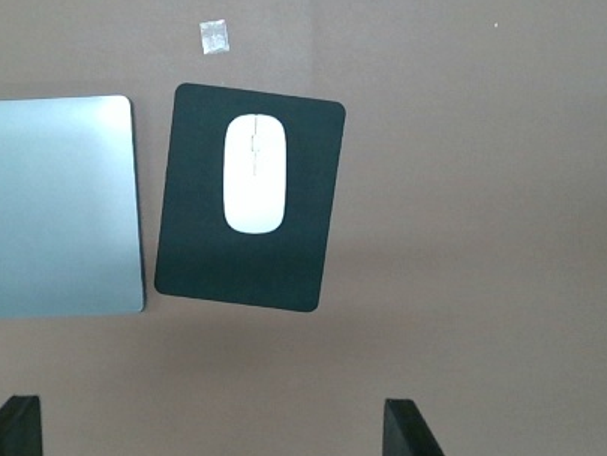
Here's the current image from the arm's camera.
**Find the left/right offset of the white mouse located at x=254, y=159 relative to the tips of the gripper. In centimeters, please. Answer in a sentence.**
To be in line with the white mouse located at x=254, y=159, the fingertips should slide 1.3 cm to the right.

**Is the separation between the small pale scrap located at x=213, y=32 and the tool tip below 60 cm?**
Yes

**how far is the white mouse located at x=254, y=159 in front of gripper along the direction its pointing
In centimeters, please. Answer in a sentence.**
The along-axis distance from the fingertips to the white mouse located at x=254, y=159 works out to 39.9 cm.

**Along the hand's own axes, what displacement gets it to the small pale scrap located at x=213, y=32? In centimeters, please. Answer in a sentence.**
In the gripper's own frame, the offset from the fingertips to the small pale scrap located at x=213, y=32 is 2.5 cm to the left, 17.8 cm up and 39.8 cm forward.

